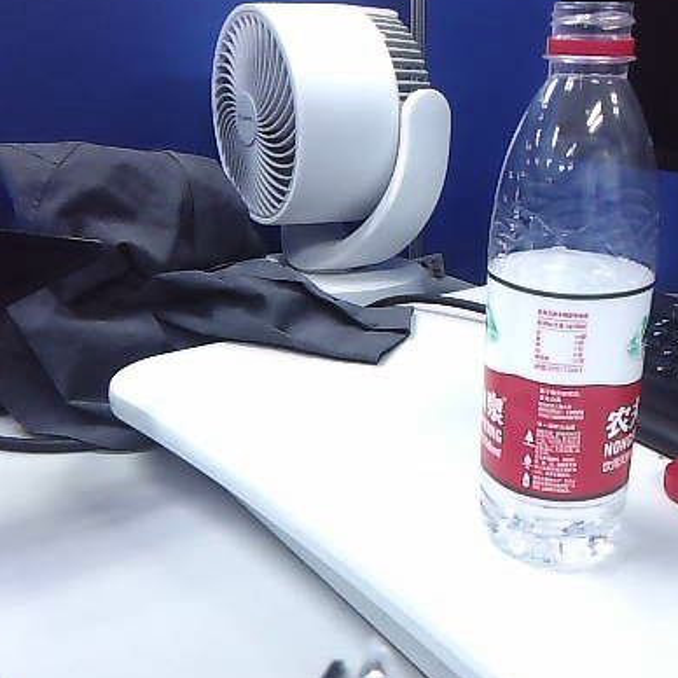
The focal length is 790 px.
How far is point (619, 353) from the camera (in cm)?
30.6
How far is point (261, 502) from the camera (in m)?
0.41
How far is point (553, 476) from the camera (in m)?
0.33
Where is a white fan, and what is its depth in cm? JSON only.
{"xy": [331, 119], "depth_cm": 67.2}
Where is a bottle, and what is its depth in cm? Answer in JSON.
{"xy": [575, 217], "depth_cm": 28.7}
